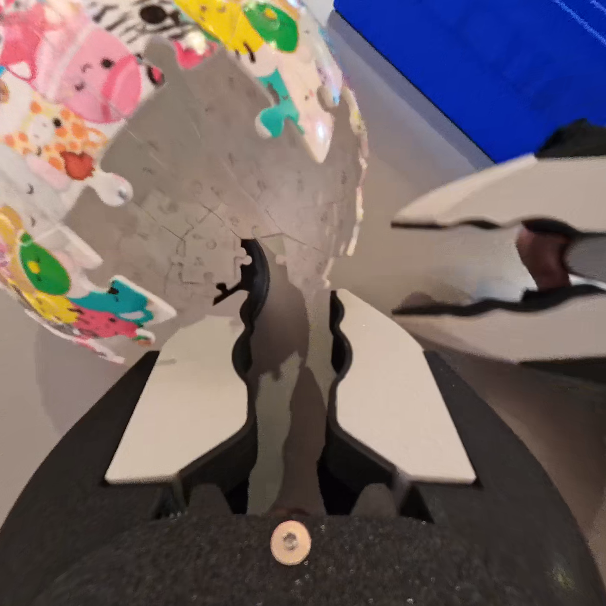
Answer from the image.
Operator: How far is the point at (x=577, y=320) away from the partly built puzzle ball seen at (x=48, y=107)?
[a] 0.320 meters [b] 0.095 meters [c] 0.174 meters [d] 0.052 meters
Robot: c
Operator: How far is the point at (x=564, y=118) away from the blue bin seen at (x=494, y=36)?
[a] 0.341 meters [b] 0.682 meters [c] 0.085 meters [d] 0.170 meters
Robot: c
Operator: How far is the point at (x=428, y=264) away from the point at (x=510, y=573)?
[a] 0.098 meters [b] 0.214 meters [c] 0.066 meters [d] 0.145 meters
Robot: b
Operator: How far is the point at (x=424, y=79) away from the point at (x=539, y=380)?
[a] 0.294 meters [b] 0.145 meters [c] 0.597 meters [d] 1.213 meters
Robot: a
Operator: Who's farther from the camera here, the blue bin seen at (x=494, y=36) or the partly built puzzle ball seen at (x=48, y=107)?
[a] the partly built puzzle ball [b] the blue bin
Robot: b
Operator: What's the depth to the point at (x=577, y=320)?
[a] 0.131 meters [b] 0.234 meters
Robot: a
